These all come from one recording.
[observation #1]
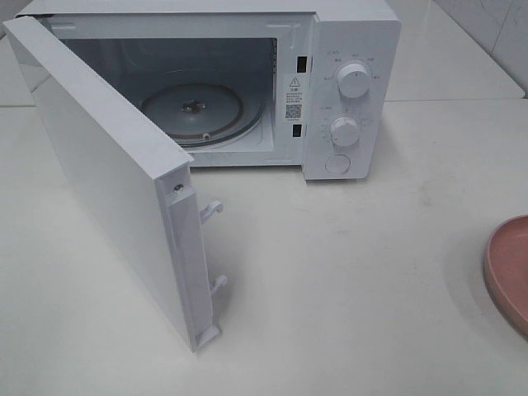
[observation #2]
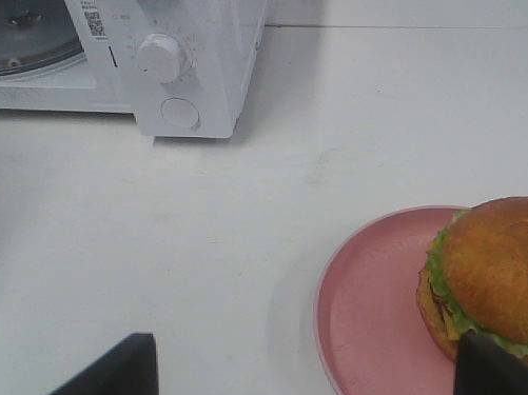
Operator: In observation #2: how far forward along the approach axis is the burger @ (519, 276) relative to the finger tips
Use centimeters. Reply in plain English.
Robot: The fingertips would draw even with the burger @ (519, 276) after a forward move of 18.1 centimeters.
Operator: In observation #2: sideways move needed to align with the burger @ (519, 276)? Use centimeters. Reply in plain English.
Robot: The left-right offset of the burger @ (519, 276) with respect to the end effector is 12.9 centimeters to the right.
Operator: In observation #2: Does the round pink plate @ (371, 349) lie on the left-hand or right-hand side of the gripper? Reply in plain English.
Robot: For alignment with the round pink plate @ (371, 349), the direction of travel is right.
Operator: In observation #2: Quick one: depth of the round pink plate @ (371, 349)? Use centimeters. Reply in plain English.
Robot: The round pink plate @ (371, 349) sits 38.4 centimeters from the camera.
